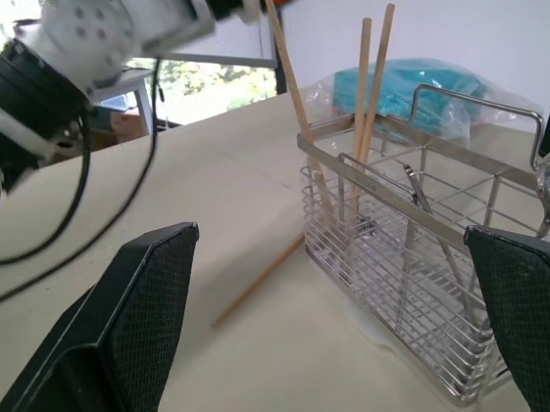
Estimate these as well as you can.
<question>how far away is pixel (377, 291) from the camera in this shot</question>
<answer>About 345 millimeters.</answer>
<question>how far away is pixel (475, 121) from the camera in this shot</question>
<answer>About 652 millimeters.</answer>
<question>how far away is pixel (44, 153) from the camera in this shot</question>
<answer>About 251 millimeters.</answer>
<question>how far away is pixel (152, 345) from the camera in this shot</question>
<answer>About 71 millimeters.</answer>
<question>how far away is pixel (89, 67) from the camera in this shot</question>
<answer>About 232 millimeters.</answer>
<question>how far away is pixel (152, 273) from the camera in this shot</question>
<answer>About 73 millimeters.</answer>
